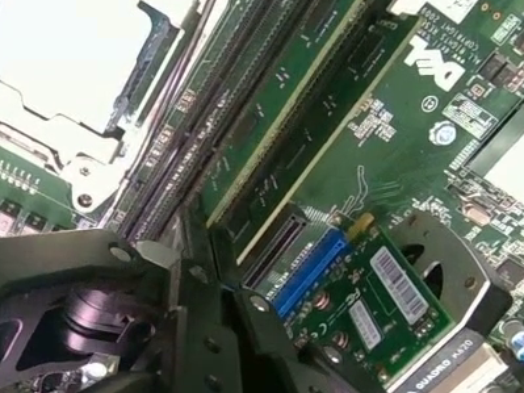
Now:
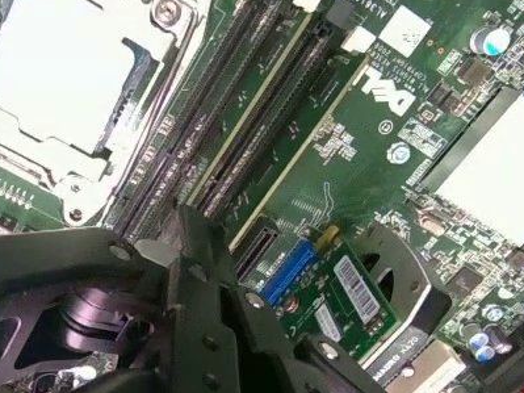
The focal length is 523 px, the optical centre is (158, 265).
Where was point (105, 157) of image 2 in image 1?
[118, 136]
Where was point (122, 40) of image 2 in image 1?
[138, 3]
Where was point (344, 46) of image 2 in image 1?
[391, 9]
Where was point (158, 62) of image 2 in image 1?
[177, 29]
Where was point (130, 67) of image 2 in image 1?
[146, 35]
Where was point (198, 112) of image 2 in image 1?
[222, 86]
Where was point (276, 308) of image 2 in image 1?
[302, 303]
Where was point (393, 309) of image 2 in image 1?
[444, 308]
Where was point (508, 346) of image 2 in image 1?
out of view
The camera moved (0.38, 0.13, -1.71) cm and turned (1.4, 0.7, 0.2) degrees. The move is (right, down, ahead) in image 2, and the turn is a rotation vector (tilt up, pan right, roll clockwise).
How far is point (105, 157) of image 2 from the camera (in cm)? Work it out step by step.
Same point in image 1: (118, 136)
Lens distortion: small
Without the rotation = (118, 136) rotated by (-1.4, -0.7, -0.2) degrees = (111, 150)
Shift in y = 150 − 157 = -7 px, too small to triangulate
Depth ≈ 19.2 cm
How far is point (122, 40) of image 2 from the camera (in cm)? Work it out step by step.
Same point in image 1: (138, 3)
Lens distortion: small
Without the rotation = (138, 3) rotated by (-1.4, -0.7, -0.2) degrees = (131, 19)
Shift in y = 19 − 40 = -21 px
Pixels from centre = 19 − 265 = -246 px
Depth = (focal length × move down − pixels from centre × move ahead) / shift = (523 × 0.13 − (-246) × (-1.71)) / (-21) = (67.99 − 420.66) / (-21) = -352.67 / (-21) = 16.8 cm
